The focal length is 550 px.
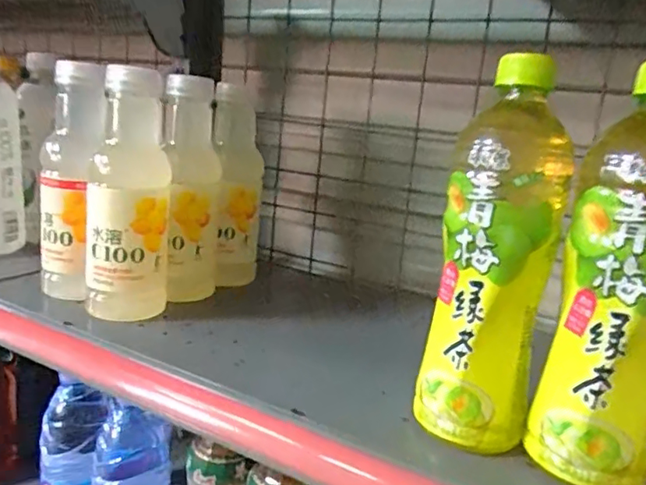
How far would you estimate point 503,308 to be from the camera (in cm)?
29.3

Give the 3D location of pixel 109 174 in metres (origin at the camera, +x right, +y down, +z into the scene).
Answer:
(-0.173, -0.055, 0.446)

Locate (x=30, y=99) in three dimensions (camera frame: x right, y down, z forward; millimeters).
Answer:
(-319, -156, 599)

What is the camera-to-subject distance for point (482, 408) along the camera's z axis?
0.989 feet

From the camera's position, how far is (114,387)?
38.5 centimetres

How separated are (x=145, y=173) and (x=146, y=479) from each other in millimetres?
314

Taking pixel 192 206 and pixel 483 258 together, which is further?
pixel 192 206

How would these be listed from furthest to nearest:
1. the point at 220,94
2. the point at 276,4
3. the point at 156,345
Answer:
the point at 276,4 → the point at 220,94 → the point at 156,345

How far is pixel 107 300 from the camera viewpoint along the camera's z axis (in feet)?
1.459

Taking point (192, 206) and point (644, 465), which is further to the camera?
point (192, 206)

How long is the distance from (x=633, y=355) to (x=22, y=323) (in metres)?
0.437

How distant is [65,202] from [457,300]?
342 mm

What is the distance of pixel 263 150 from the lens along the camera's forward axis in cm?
68.9

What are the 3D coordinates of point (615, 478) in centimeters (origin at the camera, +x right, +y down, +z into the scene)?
(14.8, 12.0, 27.6)

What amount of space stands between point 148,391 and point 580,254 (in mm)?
279

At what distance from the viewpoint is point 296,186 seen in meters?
0.738

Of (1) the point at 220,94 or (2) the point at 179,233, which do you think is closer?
(2) the point at 179,233

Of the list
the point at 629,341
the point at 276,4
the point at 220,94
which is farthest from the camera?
the point at 276,4

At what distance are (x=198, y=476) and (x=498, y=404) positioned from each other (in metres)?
0.277

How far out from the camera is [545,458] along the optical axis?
0.959 feet

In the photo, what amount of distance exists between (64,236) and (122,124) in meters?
0.108

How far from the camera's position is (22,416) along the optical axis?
66.0cm

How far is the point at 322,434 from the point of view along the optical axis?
316mm
